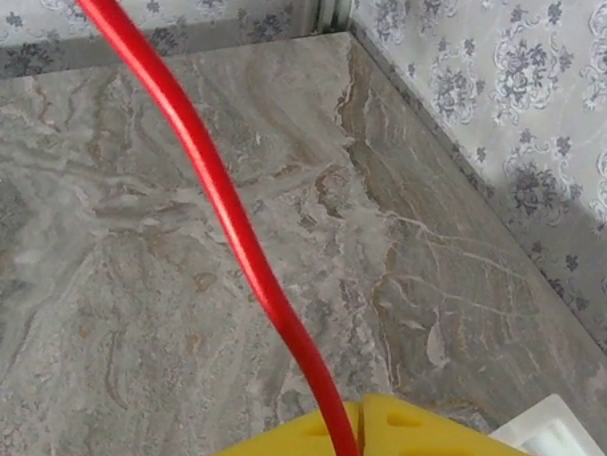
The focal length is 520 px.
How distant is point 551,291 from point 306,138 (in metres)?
0.229

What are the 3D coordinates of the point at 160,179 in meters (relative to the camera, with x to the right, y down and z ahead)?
(-0.104, -0.036, 0.394)

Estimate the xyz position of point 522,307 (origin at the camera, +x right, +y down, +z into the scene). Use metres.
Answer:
(0.155, 0.056, 0.356)

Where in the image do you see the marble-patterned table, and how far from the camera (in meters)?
[86, 307], 0.327 meters

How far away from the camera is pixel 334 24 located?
1.868 feet

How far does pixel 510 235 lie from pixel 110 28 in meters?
0.396

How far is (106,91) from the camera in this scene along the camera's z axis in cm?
44.4

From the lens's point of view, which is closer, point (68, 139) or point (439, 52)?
point (68, 139)

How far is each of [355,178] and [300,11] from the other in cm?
26.2

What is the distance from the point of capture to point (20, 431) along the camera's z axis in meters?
0.283

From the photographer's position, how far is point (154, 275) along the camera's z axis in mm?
345

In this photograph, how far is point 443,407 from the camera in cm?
30.8

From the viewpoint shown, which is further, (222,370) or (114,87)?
(114,87)

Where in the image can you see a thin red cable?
(212, 174)

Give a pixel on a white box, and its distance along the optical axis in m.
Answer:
(566, 440), 0.227 m

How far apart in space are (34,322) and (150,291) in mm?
66

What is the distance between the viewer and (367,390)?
0.311 m

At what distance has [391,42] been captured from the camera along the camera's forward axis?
1.651 feet

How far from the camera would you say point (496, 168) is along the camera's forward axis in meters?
0.413
